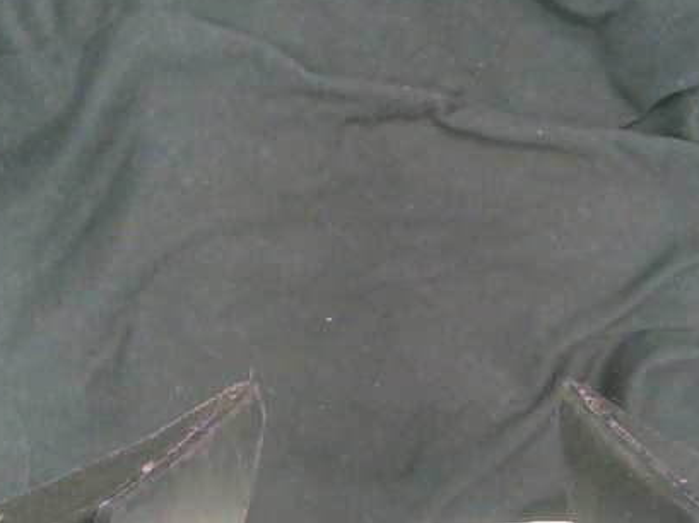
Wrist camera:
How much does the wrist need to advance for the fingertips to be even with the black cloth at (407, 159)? 12.3 cm
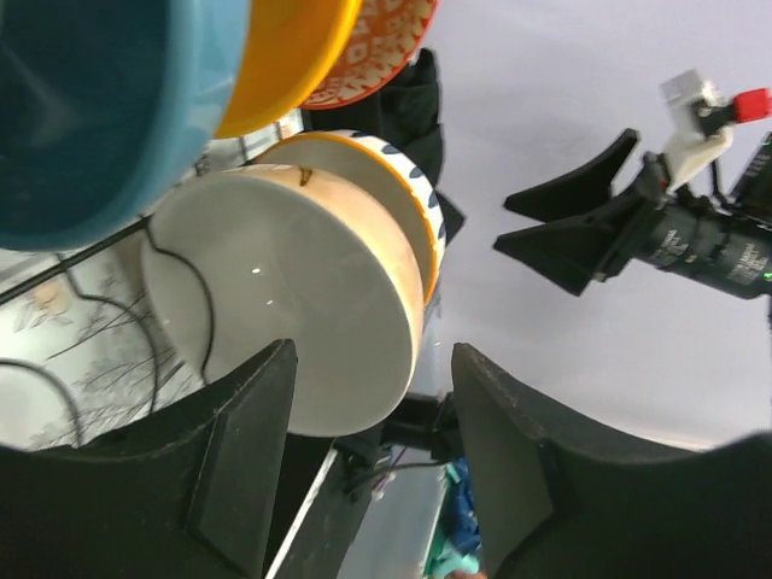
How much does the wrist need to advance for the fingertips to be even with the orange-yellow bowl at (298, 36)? 5.7 cm
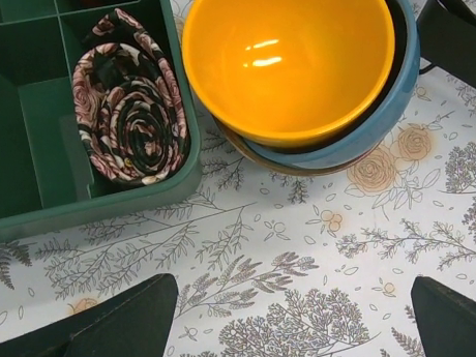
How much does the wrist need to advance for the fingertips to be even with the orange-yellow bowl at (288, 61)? 15.0 cm
